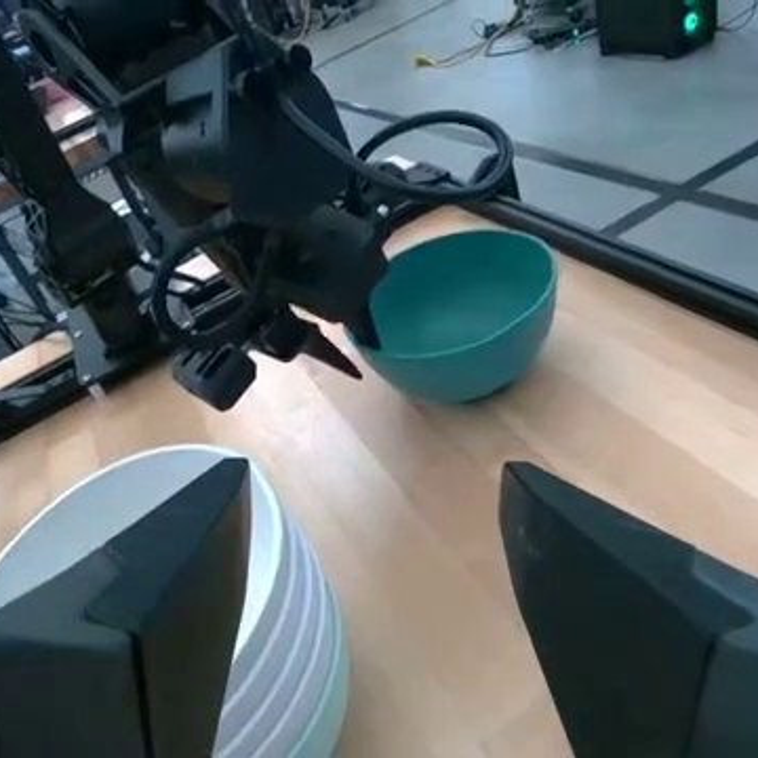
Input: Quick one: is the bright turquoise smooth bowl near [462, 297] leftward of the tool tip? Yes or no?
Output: No.
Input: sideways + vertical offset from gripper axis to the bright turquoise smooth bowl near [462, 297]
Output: Move 3.8 inches right and 2.8 inches down.
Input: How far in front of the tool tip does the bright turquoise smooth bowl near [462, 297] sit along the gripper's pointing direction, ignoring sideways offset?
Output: Estimated 16.5 inches.
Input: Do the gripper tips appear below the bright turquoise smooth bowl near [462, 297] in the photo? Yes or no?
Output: Yes.
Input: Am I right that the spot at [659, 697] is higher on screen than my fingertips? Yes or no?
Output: No.
